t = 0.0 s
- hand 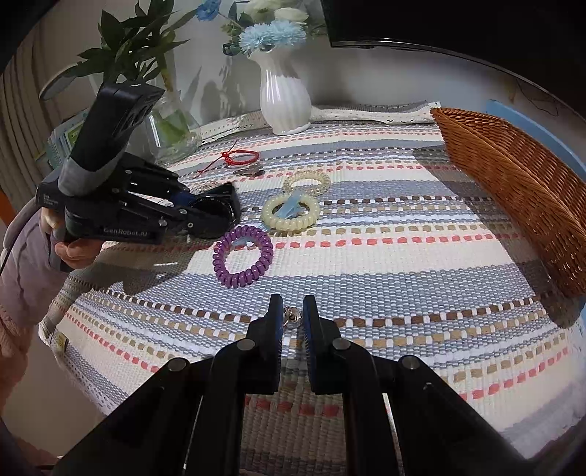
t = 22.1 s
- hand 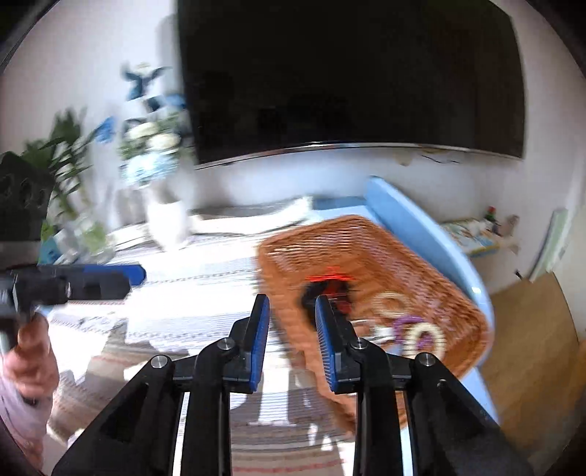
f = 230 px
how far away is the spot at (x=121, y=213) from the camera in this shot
~0.521 metres
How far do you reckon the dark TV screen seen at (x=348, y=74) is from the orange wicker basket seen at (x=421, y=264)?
~0.340 metres
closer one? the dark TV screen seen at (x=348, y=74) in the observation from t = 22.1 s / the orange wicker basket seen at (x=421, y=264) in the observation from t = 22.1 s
The orange wicker basket
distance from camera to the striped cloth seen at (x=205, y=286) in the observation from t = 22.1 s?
~0.355 metres
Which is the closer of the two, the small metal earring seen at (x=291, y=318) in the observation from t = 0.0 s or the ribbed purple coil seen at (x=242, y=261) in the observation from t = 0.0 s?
The small metal earring
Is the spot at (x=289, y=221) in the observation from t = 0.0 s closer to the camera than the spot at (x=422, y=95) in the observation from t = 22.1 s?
Yes
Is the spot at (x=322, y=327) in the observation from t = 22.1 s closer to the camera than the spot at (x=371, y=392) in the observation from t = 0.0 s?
No
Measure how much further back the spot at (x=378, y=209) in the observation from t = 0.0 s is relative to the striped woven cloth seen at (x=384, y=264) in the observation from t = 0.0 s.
~0.042 metres
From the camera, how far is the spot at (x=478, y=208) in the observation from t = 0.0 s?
~0.168 metres
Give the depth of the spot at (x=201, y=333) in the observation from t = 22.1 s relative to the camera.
~0.278 metres
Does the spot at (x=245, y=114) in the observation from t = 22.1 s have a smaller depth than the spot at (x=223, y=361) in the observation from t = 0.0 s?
No
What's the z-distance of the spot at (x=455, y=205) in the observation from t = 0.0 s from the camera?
~0.178 metres
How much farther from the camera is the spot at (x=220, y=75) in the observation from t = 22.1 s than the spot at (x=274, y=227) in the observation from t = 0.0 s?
0.089 metres
